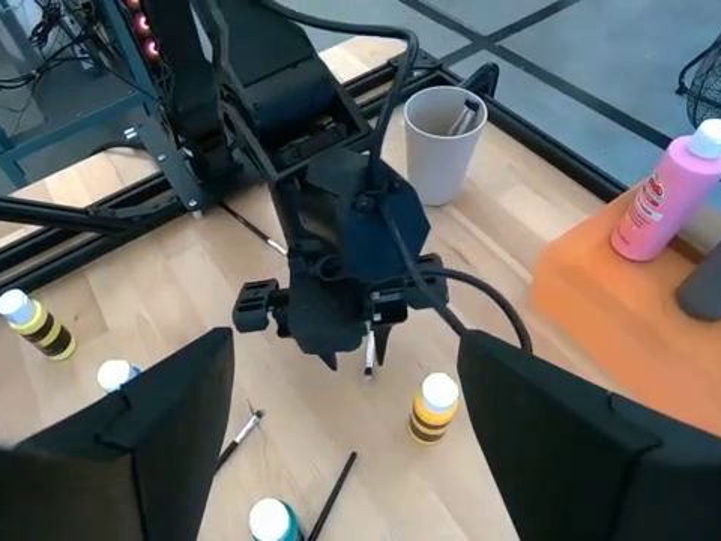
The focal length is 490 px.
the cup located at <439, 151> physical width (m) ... 0.072
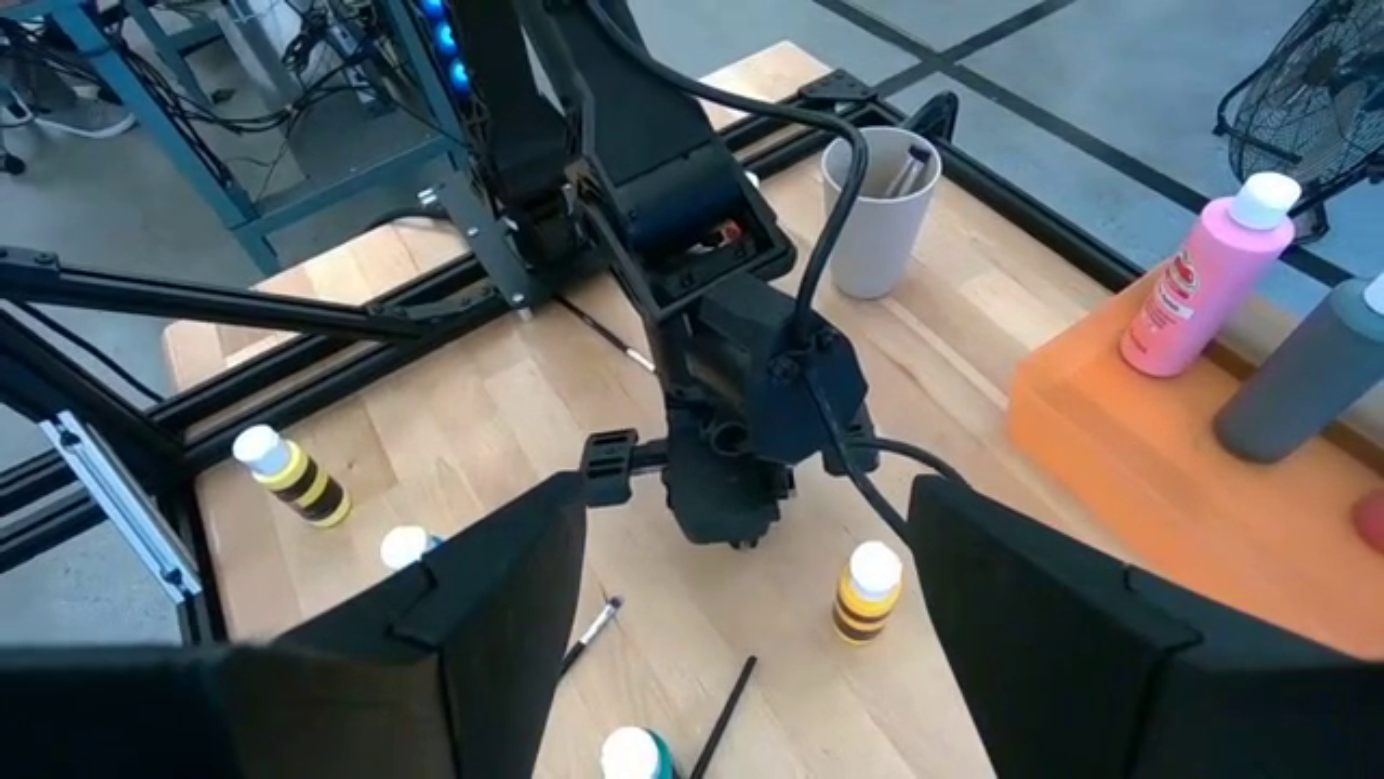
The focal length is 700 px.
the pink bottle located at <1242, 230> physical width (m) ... 0.050
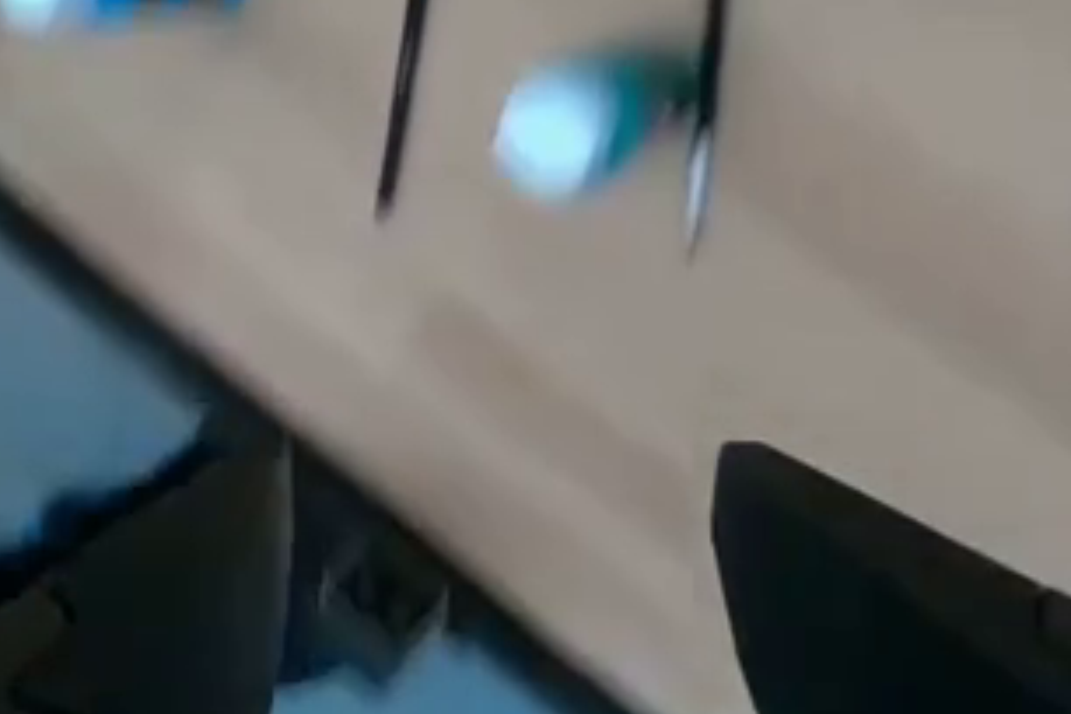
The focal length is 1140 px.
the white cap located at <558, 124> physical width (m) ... 0.028
